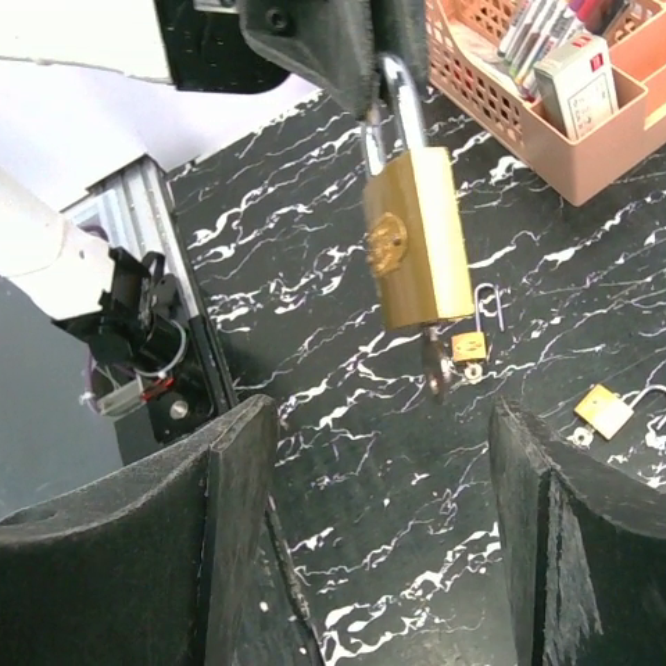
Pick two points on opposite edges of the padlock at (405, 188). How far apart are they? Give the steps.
Actual size ≈ 7.0 cm
Edge pixels: (385, 54), (427, 324)
Size in pixels = sqrt((427 - 385)^2 + (324 - 54)^2) = 273 px
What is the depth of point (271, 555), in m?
0.52
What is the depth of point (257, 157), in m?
0.74
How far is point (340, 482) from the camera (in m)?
0.53
